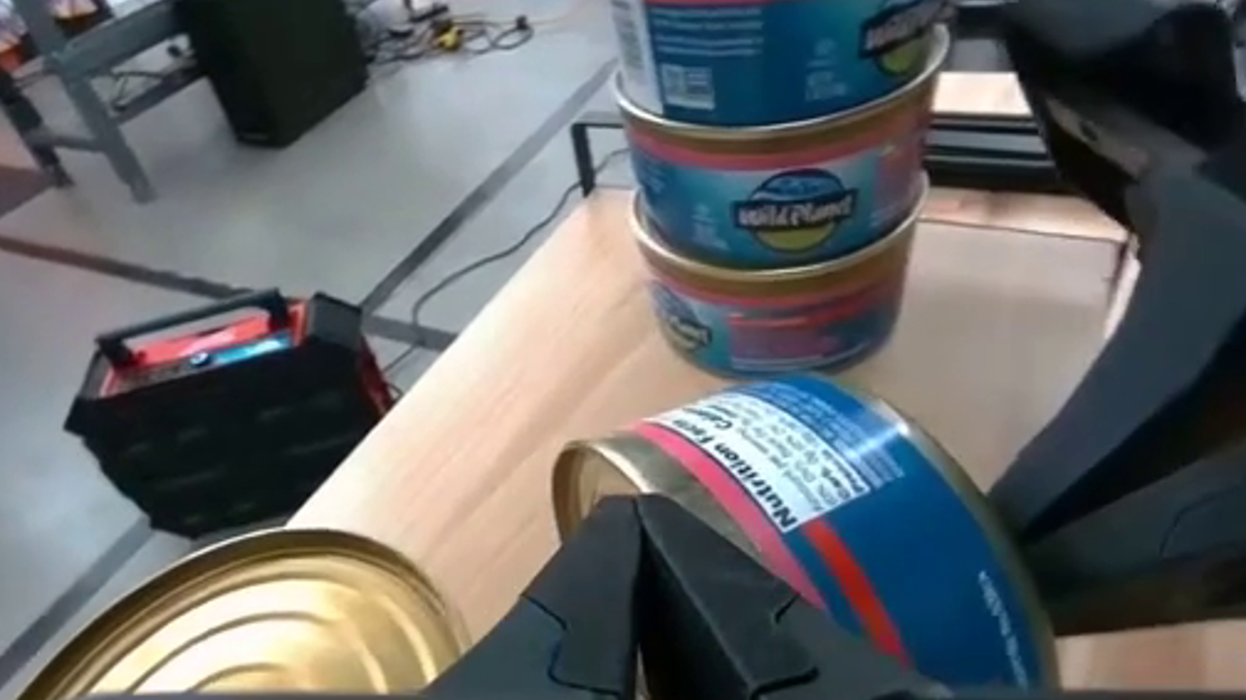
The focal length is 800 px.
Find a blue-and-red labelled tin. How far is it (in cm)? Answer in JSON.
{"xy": [792, 461], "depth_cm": 11.3}
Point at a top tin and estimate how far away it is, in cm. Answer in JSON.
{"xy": [297, 609], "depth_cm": 13.5}
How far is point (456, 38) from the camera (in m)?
3.446
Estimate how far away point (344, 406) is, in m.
1.498
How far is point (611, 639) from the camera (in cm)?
6.6
